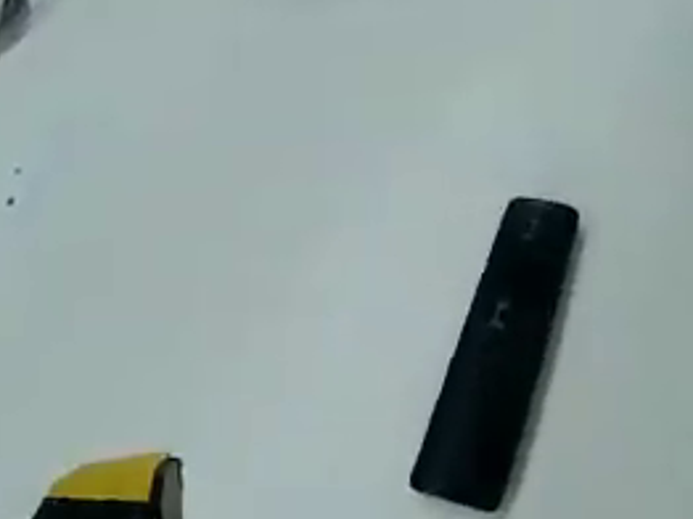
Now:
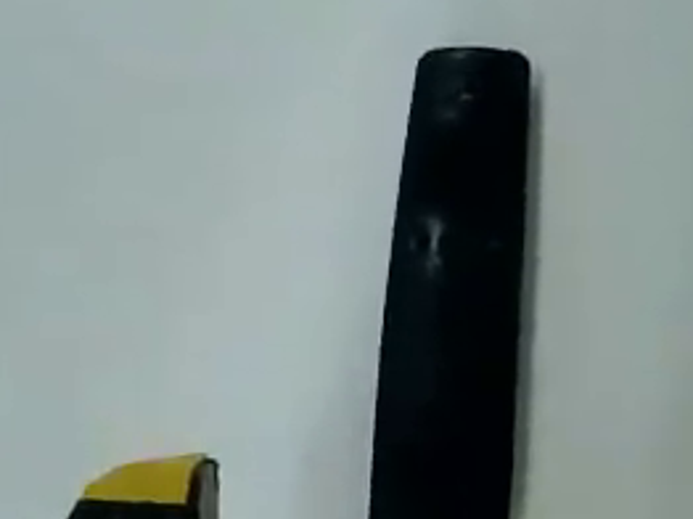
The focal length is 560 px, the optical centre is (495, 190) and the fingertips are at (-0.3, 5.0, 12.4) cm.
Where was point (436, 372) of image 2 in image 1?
[481, 389]
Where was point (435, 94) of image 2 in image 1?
[517, 223]
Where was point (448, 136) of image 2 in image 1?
[523, 249]
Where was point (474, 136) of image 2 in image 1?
[535, 253]
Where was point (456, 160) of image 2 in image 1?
[522, 268]
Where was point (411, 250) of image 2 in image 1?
[479, 317]
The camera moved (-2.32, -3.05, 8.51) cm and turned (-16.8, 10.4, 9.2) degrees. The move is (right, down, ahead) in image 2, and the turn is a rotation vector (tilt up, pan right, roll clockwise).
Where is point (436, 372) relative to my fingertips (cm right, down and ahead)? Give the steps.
In image 1: (481, 389)
Lens distortion: small
With the camera's turn undone = (481, 389) rotated by (16.8, -10.4, -9.2) degrees = (399, 227)
Shift in y = 227 - 372 = -145 px
Pixels from centre = 227 - 190 = 37 px
Depth = (focal length * move down - pixels from centre * move ahead) / shift = (560 * (-3.05) - 37 * 8.51) / (-145) = (-1708 - 314.87) / (-145) = -2022.87 / (-145) = 14.0 cm
Right of the camera: about -1.5 cm
Down from the camera: about 4.7 cm
Offset = (right, down, depth) - fingertips = (-1.5, 4.7, 14.0) - (-0.3, 5.0, 12.4) = (-1.2, -0.3, 1.6) cm
Between the fingers? maybe
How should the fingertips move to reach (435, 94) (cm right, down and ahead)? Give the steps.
In image 1: (517, 223)
Lens distortion: small
With the camera's turn undone = (517, 223) rotated by (16.8, -10.4, -9.2) degrees = (405, 60)
Shift in y = 60 - 94 = -34 px
Pixels from centre = 60 - 190 = -130 px
Depth = (focal length * move down - pixels from centre * move ahead) / shift = (560 * (-3.05) - (-130) * 8.51) / (-34) = (-1708 - (-1106.3)) / (-34) = -601.7 / (-34) = 17.7 cm
Right of the camera = (x - centre x) * depth / focal length = (435 - 495) * 17.7 / 560 = -1.9 cm
Down from the camera = (y - centre y) * depth / focal length = (94 - 190) * 17.7 / 560 = -3.0 cm
Offset = (right, down, depth) - fingertips = (-1.9, -3.0, 17.7) - (-0.3, 5.0, 12.4) = (-1.6, -8.0, 5.3) cm
Between the fingers? no
